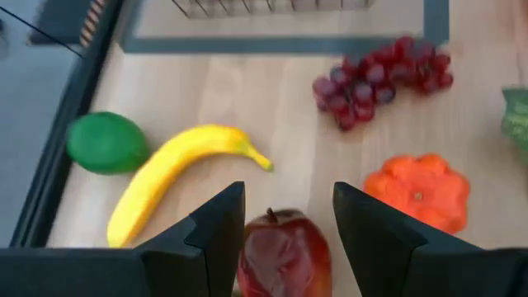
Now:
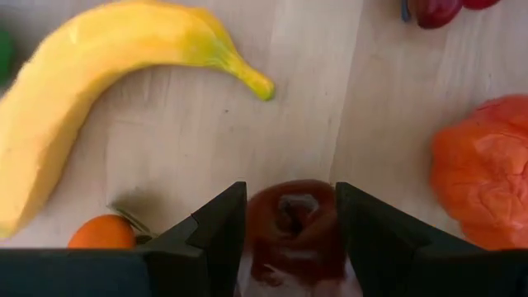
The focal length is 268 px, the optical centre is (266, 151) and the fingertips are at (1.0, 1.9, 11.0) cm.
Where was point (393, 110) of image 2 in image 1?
[339, 174]
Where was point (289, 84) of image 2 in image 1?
[281, 164]
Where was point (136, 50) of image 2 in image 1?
[205, 146]
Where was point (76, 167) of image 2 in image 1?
[160, 212]
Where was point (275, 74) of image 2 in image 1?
[273, 159]
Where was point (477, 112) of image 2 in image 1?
[379, 169]
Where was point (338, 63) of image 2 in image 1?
[307, 152]
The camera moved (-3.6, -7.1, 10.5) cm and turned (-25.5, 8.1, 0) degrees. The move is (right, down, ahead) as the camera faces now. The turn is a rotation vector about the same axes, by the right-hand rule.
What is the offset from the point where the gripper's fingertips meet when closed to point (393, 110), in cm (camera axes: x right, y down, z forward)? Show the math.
Same point in image 1: (339, 174)
Lens distortion: small
Without the rotation = (339, 174) rotated by (25.5, -8.1, 0) degrees = (302, 51)
Shift in x = 302 - 393 = -91 px
Pixels from centre = 302 - 266 = 36 px
Depth = (focal length * move right - pixels from centre * move ahead) / shift = (268 * (-3.6) - 36 * 10.5) / (-91) = (-964.8 - 378) / (-91) = -1342.8 / (-91) = 14.8 cm
Right of the camera = (x - centre x) * depth / focal length = (393 - 266) * 14.8 / 268 = 7.0 cm
Down from the camera = (y - centre y) * depth / focal length = (110 - 151) * 14.8 / 268 = -2.3 cm
From the fingertips = (right, down, depth) - fingertips = (7.0, -2.3, 14.8) - (1.0, 1.9, 11.0) = (6.0, -4.2, 3.8) cm
Is that point where the fingertips would close? no
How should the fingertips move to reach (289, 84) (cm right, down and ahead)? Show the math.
Same point in image 1: (281, 164)
Lens distortion: small
Without the rotation = (281, 164) rotated by (25.5, -8.1, 0) degrees = (242, 38)
Shift in x = 242 - 289 = -47 px
Pixels from centre = 242 - 266 = -24 px
Depth = (focal length * move right - pixels from centre * move ahead) / shift = (268 * (-3.6) - (-24) * 10.5) / (-47) = (-964.8 - (-252)) / (-47) = -712.8 / (-47) = 15.2 cm
Right of the camera = (x - centre x) * depth / focal length = (289 - 266) * 15.2 / 268 = 1.3 cm
Down from the camera = (y - centre y) * depth / focal length = (84 - 151) * 15.2 / 268 = -3.8 cm
From the fingertips = (right, down, depth) - fingertips = (1.3, -3.8, 15.2) - (1.0, 1.9, 11.0) = (0.3, -5.7, 4.2) cm
Is that point where the fingertips would close? no
